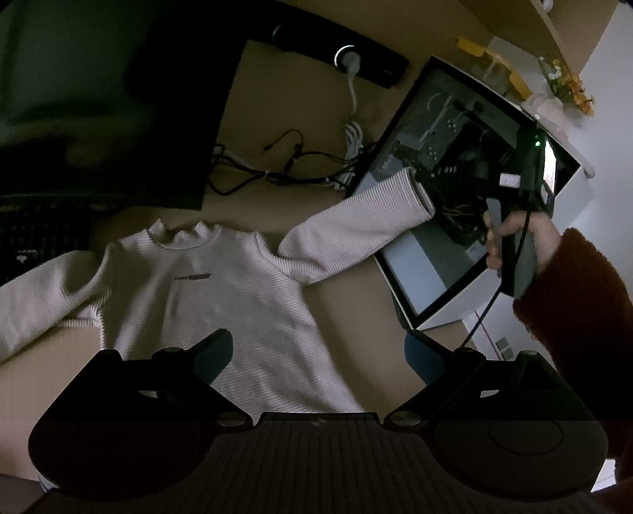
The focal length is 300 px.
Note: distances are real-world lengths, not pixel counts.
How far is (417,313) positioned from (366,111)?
0.426 meters

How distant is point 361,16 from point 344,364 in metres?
0.596

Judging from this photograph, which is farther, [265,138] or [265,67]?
[265,138]

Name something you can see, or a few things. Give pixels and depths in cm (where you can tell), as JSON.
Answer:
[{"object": "black power strip", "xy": [343, 55], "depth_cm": 43.2}, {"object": "keyboard", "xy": [36, 232]}, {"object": "dark monitor", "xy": [99, 99], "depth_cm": 22.2}, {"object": "glass-sided computer case", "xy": [471, 188]}, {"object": "white ribbed sweater", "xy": [222, 293], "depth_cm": 41.1}]

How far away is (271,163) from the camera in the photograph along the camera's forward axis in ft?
1.984

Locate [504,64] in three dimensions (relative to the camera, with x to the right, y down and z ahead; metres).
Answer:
(0.305, -0.321, 0.321)

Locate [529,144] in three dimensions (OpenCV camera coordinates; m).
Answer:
(0.217, -0.121, 0.223)

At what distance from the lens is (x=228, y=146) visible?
536 mm

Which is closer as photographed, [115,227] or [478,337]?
[115,227]

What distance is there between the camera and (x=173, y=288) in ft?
1.242

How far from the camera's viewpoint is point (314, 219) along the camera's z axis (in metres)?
0.498

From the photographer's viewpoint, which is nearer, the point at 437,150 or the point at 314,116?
the point at 437,150

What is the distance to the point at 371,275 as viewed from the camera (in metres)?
0.581

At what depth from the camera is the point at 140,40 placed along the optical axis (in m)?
0.199

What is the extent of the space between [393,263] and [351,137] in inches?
11.15

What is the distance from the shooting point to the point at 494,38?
45.9 centimetres

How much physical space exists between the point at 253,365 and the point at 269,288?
131 millimetres

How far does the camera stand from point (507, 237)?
0.266 metres
